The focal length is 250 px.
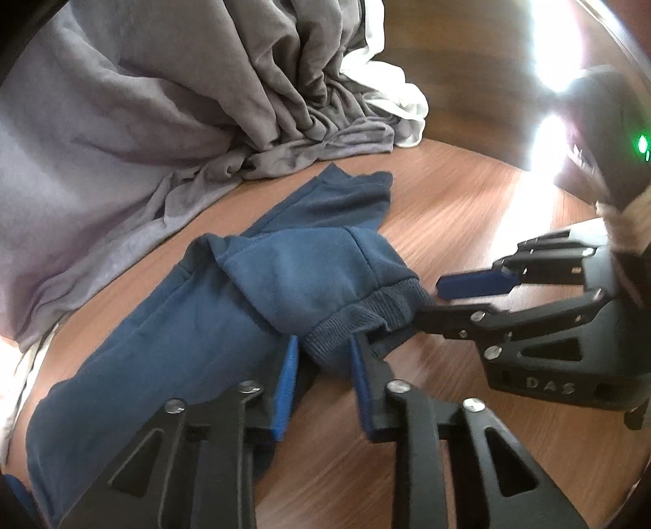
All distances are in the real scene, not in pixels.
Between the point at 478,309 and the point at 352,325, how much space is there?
0.227 ft

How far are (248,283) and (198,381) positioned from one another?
0.07 m

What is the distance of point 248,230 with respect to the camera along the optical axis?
245 millimetres

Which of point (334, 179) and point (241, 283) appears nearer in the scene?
point (241, 283)

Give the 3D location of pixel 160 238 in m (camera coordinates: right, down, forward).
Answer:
(-0.211, -0.051, 0.272)

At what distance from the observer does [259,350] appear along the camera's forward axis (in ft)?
0.45

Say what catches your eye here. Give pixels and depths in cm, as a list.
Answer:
- round wooden table [468,212]: 23.9 cm

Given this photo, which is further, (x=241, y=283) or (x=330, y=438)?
(x=241, y=283)

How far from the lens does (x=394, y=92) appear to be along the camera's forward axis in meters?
0.30

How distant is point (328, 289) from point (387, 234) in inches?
4.24

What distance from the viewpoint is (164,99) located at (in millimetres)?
180

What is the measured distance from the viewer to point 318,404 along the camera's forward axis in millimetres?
133

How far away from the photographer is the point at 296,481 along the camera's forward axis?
0.336ft

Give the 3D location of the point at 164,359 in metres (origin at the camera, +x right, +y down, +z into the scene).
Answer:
(-0.105, 0.054, 0.135)

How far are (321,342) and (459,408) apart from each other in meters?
0.08

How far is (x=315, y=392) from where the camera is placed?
5.45 inches

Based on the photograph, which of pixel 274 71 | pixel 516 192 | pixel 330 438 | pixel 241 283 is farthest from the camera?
pixel 516 192

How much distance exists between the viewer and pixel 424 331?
0.466 ft
